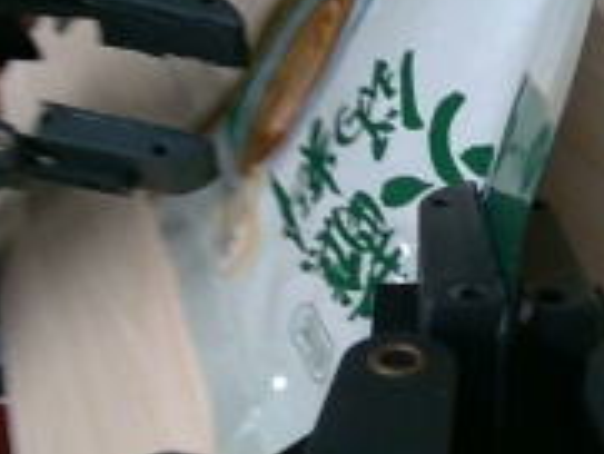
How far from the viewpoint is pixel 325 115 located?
160mm

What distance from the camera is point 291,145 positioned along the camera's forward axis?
0.17 meters

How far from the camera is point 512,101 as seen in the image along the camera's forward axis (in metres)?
0.12

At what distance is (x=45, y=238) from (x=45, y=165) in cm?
10.1

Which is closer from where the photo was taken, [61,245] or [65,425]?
[65,425]

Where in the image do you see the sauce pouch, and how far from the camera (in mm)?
(368,188), 146 mm

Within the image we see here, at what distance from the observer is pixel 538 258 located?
8.4 cm

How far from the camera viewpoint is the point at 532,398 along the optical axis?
0.255 ft

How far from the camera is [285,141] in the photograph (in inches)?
6.72

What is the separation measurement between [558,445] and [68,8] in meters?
0.17

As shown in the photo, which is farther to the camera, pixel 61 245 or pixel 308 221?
pixel 61 245

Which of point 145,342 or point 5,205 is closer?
point 145,342

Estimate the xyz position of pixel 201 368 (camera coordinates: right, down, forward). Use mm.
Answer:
(-24, 34, 184)

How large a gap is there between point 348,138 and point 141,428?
95mm

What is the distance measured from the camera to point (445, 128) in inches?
5.38

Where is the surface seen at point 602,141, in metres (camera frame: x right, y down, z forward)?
(0.053, -0.015, 0.122)

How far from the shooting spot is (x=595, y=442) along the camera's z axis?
67mm

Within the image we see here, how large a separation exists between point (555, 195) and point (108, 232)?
15.6 centimetres
